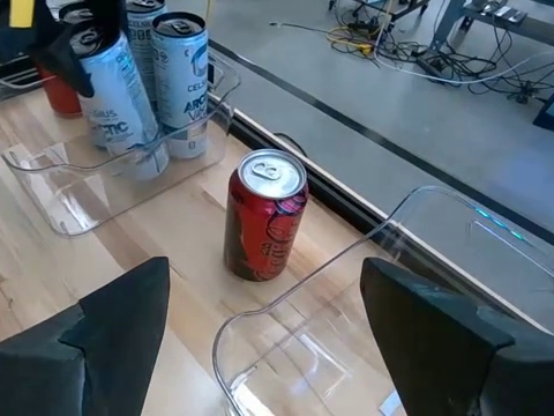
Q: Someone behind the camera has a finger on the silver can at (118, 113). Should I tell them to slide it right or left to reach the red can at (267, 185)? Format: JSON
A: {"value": "right"}
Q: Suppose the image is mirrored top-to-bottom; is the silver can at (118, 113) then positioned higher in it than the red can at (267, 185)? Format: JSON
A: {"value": "no"}
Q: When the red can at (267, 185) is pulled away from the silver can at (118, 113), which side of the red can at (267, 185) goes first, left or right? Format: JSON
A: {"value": "right"}
